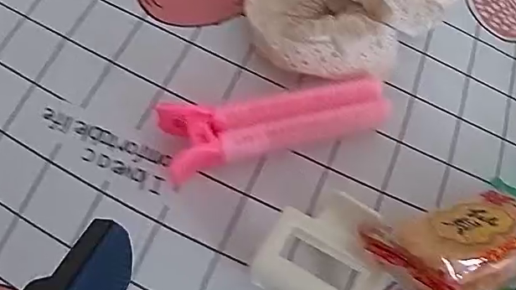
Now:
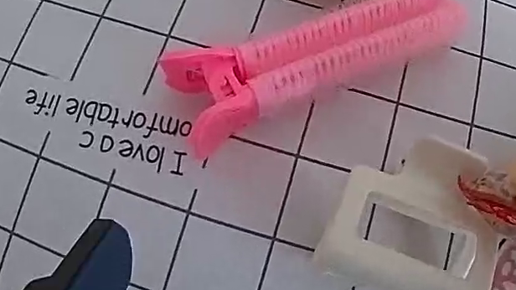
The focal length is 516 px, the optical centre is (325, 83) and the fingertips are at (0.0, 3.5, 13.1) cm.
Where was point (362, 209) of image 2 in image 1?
[285, 239]
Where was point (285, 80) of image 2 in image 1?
[246, 137]
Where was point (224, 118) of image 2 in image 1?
[197, 159]
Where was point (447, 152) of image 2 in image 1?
[353, 207]
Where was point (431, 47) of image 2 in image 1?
[360, 129]
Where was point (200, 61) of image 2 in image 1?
[185, 113]
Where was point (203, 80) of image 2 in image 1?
[186, 127]
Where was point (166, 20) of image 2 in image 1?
[162, 75]
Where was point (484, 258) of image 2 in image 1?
out of view
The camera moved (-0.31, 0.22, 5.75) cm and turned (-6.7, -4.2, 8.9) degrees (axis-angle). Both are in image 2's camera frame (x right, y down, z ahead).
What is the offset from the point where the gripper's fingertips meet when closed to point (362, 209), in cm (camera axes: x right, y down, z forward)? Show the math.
Same point in image 1: (285, 239)
Lens distortion: too large to triangulate
Depth ≈ 13.7 cm
Right of the camera = (x − centre x) × depth ÷ focal length = (362 − 325) × 13.7 ÷ 516 = 1.0 cm
Down from the camera = (y − centre y) × depth ÷ focal length = (209 − 83) × 13.7 ÷ 516 = 3.3 cm
From the fingertips = (right, down, depth) − fingertips = (1.0, 3.3, 13.7) − (0.0, 3.5, 13.1) = (1.0, -0.2, 0.6) cm
Would closing now pinch that exact spot? maybe
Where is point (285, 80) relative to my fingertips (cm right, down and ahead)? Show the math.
Same point in image 1: (246, 137)
Lens distortion: small
Without the rotation = (246, 137) rotated by (6.7, 4.2, -8.9) degrees = (289, 85)
Disparity in y = 85 − 80 = 5 px, too small to triangulate
Depth ≈ 15.4 cm
Right of the camera = (x − centre x) × depth ÷ focal length = (285 − 325) × 15.4 ÷ 516 = -1.2 cm
Down from the camera = (y − centre y) × depth ÷ focal length = (80 − 83) × 15.4 ÷ 516 = -0.1 cm
From the fingertips = (right, down, depth) − fingertips = (-1.2, -0.1, 15.4) − (0.0, 3.5, 13.1) = (-1.2, -3.6, 2.3) cm
Would closing now pinch that exact spot? no
